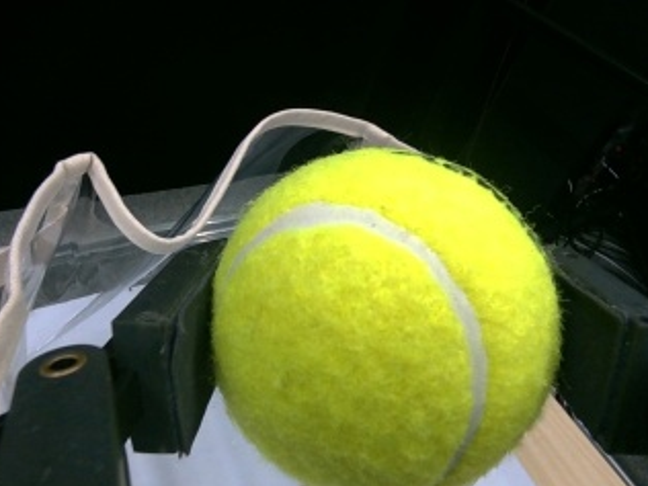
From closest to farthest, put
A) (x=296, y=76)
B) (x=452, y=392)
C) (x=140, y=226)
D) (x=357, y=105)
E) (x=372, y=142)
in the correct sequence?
(x=452, y=392)
(x=140, y=226)
(x=372, y=142)
(x=296, y=76)
(x=357, y=105)

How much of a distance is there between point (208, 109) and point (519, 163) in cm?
94.7

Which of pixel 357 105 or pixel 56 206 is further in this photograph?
pixel 357 105

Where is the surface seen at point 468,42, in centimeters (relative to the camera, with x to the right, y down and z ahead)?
(37.9, -52.6, 115.0)

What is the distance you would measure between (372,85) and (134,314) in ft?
4.06

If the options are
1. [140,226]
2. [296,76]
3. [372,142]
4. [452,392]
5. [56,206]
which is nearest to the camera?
[452,392]

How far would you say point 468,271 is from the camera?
6.4cm

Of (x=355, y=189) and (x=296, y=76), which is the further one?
(x=296, y=76)

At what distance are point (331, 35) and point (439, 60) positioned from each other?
32.5 centimetres

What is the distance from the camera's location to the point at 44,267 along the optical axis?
0.22 meters

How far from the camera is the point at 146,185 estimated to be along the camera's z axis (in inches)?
44.90

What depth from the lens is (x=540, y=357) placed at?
6.9 centimetres

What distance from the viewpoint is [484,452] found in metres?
0.07

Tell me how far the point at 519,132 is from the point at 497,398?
1396 millimetres

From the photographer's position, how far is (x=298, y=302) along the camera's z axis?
0.07m

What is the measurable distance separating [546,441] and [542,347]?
1.318 feet

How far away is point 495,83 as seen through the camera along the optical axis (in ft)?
4.00

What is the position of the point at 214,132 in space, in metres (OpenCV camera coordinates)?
(-0.269, -0.273, 1.107)

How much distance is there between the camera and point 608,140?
1.51 metres

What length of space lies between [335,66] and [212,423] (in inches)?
38.48

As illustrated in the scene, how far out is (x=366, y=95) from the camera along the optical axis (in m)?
1.23

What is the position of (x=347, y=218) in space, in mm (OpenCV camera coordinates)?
(4, -4, 66)

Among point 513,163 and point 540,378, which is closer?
point 540,378
